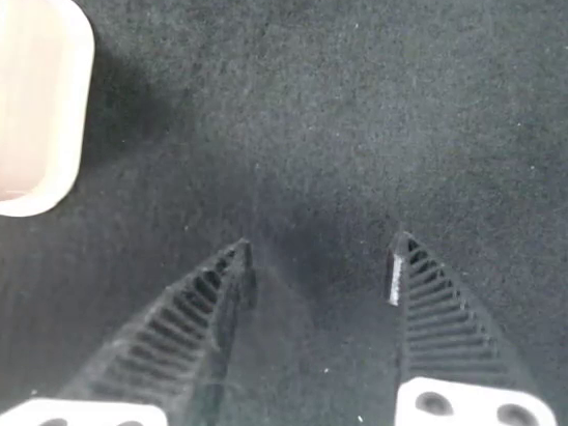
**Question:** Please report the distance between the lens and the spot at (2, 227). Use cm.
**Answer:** 16.6 centimeters.

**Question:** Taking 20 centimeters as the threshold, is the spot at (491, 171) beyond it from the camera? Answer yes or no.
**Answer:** No.

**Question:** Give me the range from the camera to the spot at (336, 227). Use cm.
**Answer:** 16.2 centimeters.

